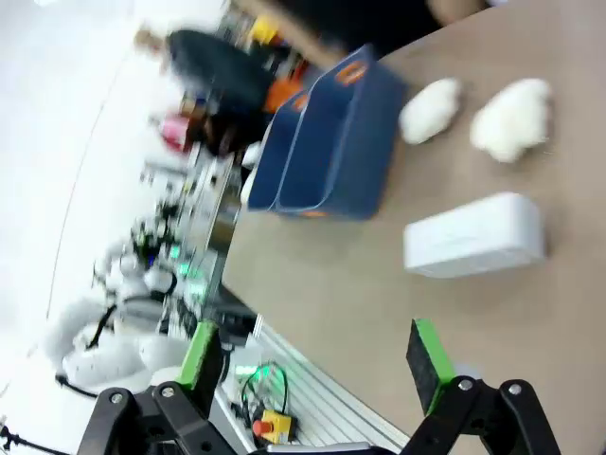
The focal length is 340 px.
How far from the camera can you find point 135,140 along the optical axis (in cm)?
477.7

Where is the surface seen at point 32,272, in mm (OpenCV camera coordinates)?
(-4308, 607, 4231)

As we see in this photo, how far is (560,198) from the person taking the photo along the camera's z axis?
267mm

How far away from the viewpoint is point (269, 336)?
116.8 cm

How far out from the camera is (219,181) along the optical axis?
98.66 inches

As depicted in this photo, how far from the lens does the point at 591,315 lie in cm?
21.2

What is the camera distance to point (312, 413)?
803mm

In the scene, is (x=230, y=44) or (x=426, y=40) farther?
(x=230, y=44)

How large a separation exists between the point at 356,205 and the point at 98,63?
559.3 centimetres

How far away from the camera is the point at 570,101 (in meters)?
0.266

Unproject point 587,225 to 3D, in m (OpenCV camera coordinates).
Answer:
(0.257, -0.008, 0.235)

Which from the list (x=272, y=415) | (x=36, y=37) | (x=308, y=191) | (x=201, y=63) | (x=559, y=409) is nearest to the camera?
(x=559, y=409)

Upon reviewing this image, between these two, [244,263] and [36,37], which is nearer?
[244,263]

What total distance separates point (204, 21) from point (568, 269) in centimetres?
608.2

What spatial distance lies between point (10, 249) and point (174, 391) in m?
5.989

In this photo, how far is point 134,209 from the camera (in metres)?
4.937

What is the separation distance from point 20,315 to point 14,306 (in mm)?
174

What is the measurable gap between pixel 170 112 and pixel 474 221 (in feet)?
18.240

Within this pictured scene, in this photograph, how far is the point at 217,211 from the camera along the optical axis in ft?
8.217

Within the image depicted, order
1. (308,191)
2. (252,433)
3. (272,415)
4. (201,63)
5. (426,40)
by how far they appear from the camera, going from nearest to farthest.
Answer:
1. (426,40)
2. (308,191)
3. (272,415)
4. (252,433)
5. (201,63)

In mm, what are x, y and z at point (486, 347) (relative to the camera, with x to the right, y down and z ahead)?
(183, 113, 299)

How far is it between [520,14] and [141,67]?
18.417 feet

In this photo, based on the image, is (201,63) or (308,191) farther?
(201,63)
